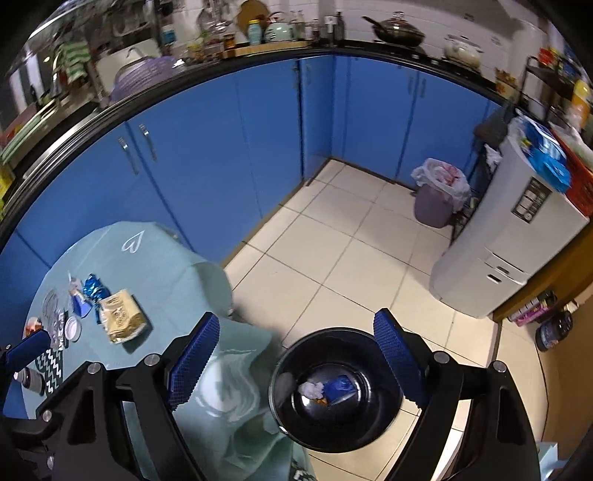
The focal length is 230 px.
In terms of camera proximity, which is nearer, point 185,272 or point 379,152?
point 185,272

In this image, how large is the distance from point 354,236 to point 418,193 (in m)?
0.44

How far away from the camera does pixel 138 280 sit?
10.44 inches

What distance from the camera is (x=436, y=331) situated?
75.0 cm

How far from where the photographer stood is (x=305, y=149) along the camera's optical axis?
1075 millimetres

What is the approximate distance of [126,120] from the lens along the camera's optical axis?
1.122 ft

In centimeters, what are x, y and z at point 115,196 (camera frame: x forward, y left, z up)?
(41.2, 44.0, 13.3)

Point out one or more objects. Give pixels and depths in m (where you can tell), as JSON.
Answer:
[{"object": "blue wrapper", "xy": [341, 387], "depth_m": 0.438}, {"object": "lined grey bin", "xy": [437, 196], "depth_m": 0.907}, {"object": "white appliance", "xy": [500, 236]}]

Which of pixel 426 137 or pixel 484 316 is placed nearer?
pixel 484 316

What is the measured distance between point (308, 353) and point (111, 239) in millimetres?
444

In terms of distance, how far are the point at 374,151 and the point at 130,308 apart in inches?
53.05

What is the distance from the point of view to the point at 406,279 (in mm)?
899

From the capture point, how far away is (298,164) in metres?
1.11

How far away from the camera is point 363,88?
36.36 inches

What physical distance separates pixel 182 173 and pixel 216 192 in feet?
0.56

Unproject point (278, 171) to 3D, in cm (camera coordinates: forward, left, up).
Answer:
(99.5, 8.3, 36.3)

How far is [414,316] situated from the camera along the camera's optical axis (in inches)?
31.36

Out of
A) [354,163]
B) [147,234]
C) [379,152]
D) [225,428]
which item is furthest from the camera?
[354,163]
